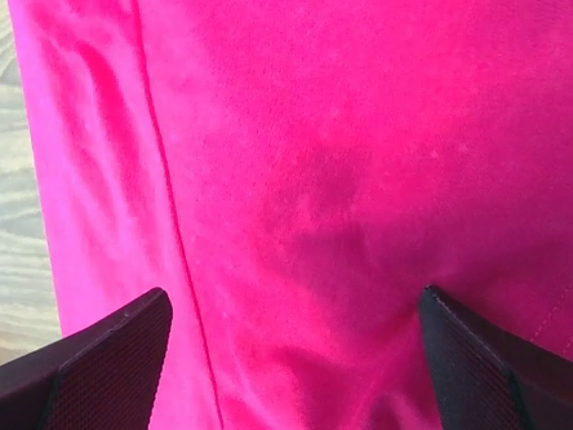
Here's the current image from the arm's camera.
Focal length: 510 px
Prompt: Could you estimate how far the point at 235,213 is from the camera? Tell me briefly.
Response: Somewhere near 16.8cm.

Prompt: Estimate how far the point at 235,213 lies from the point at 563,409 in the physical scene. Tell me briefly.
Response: roughly 12.1cm

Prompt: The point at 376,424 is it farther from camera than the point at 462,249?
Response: yes

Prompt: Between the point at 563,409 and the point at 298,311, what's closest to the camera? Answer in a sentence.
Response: The point at 563,409 is closer.

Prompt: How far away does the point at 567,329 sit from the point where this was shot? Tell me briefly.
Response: Estimated at 12.5cm.

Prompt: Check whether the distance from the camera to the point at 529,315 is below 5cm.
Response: no

